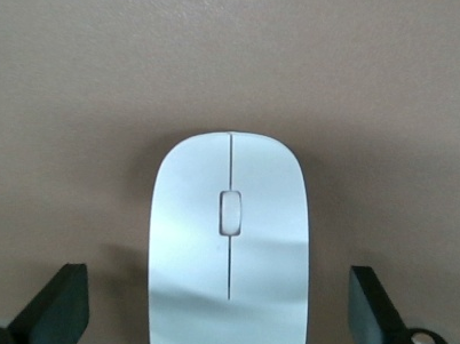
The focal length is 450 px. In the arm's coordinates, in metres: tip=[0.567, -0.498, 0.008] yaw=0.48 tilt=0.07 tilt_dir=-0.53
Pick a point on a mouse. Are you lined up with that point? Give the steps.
Mouse: pixel (229, 238)
Spot straight below the gripper: (219, 276)
Error right in the picture ≈ 0.004 m
Error up in the picture ≈ 0.015 m
Picture right, in the arm's axes = (cos(yaw), sin(yaw)) = (cos(0.48), sin(0.48)) = (0.887, 0.462)
Picture up, in the arm's axes = (-sin(yaw), cos(yaw)) = (-0.462, 0.887)
Move = error right × picture right + error up × picture up = 0.004 × (0.887, 0.462) + 0.015 × (-0.462, 0.887) = (-0.003, 0.015) m
Goal = tip + move = (0.567, -0.498) + (-0.003, 0.015) = (0.564, -0.483) m
Length of the move = √((-0.003)² + 0.015²) = 0.015 m
Lined up (within 0.02 m)? 0.015 < 0.02, so yes
